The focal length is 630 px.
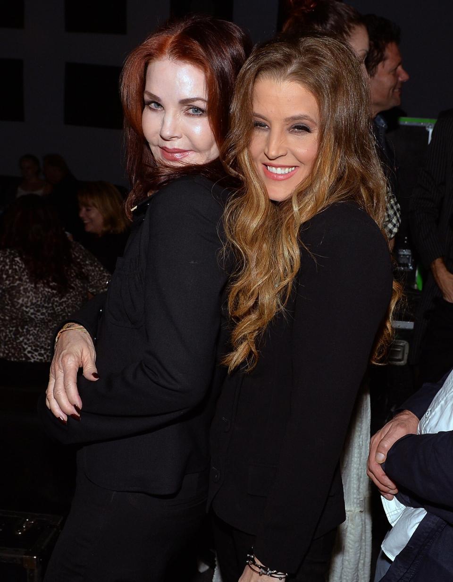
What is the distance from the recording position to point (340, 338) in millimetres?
1109

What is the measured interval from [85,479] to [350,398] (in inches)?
23.5

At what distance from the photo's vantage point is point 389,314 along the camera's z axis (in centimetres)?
145

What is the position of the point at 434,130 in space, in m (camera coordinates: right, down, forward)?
(0.96, -0.74, 2.90)

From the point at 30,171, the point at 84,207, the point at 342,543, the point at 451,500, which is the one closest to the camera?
the point at 451,500

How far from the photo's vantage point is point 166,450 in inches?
49.7

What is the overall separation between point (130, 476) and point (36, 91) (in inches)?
291

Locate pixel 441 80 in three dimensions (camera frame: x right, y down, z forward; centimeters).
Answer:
(196, -191, 568)

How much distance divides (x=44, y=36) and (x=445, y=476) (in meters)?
7.68

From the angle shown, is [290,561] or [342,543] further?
[342,543]

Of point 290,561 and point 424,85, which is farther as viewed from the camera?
point 424,85

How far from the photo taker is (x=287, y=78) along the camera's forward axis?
3.99ft

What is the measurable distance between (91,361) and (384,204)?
694 millimetres

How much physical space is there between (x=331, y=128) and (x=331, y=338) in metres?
0.42

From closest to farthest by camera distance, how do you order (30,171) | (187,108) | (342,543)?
1. (187,108)
2. (342,543)
3. (30,171)

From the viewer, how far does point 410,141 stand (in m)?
4.32

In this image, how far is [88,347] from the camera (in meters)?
1.38

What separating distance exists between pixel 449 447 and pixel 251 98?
76cm

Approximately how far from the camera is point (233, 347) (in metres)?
1.27

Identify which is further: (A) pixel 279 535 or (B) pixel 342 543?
(B) pixel 342 543

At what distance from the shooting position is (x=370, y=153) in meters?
1.28

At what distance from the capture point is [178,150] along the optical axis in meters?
1.36

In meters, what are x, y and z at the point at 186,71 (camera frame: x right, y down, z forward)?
(-0.08, -0.46, 1.31)
